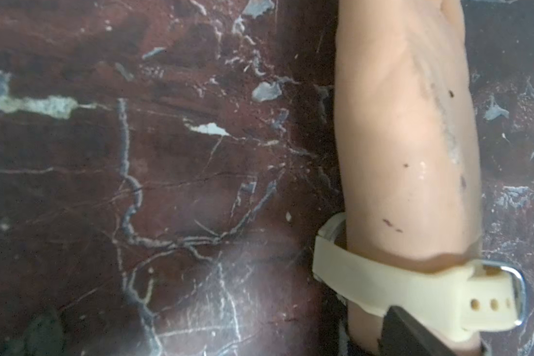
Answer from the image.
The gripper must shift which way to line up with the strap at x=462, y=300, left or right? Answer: Right
